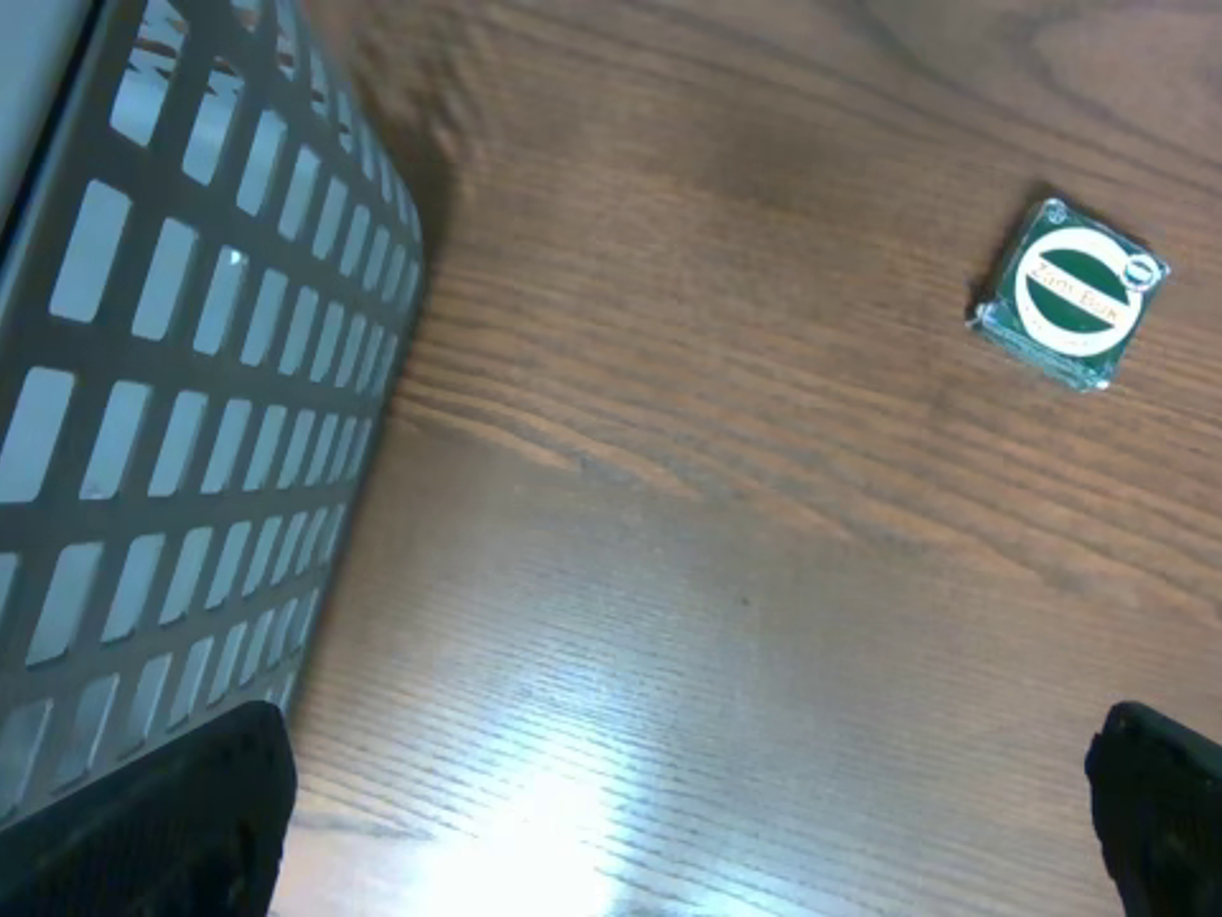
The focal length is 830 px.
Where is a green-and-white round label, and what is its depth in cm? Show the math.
Position in the image: (1080, 284)
Endpoints: (1020, 262), (1136, 320)
Size in pixels = sqrt((1136 - 1020)^2 + (320 - 262)^2) = 130 px
Physical size ≈ 5.6 cm
Distance = focal length * physical size / size in pixels = 830 * 5.6 / 130 = 35.8 cm
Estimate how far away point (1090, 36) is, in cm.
38.7
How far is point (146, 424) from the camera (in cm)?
19.0
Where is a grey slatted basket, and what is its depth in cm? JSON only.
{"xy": [143, 258], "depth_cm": 17.1}
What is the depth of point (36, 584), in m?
0.167
